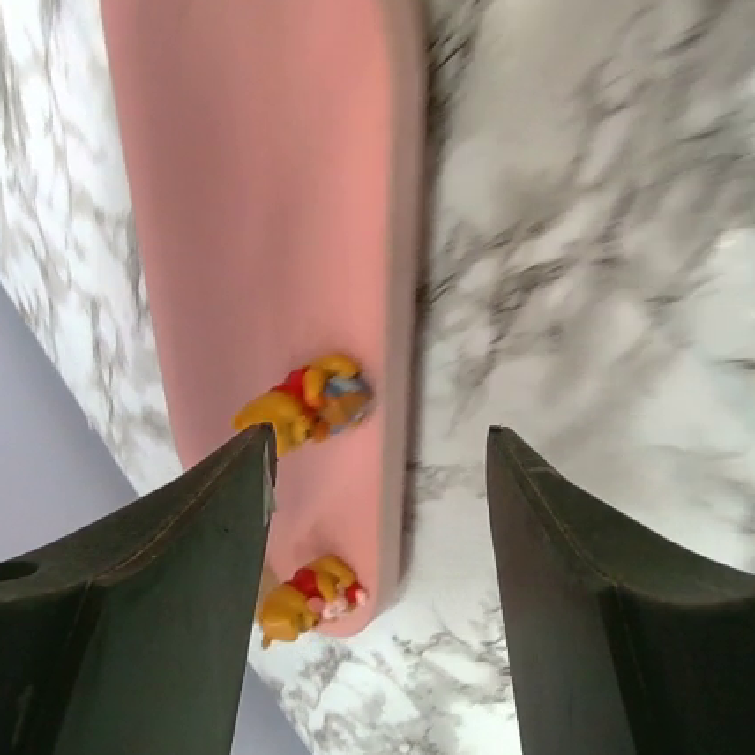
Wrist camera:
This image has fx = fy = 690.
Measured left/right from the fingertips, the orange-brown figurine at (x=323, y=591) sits 3.4 cm left.
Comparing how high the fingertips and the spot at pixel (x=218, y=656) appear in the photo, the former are higher.
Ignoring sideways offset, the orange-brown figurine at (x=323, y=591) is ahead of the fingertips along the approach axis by 4.2 cm.
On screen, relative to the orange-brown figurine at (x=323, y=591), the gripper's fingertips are higher.
